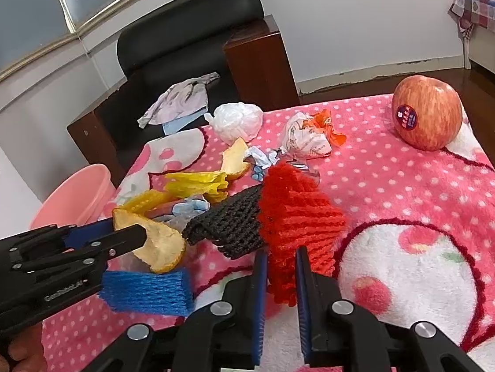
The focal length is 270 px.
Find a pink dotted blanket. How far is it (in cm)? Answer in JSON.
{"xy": [434, 245], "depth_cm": 18.8}
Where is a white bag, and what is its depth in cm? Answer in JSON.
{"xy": [235, 121], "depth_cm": 34.0}
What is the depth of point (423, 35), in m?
1.321
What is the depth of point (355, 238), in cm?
21.8
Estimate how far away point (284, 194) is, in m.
0.127
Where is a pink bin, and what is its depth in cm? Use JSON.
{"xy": [81, 197], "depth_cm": 45.3}
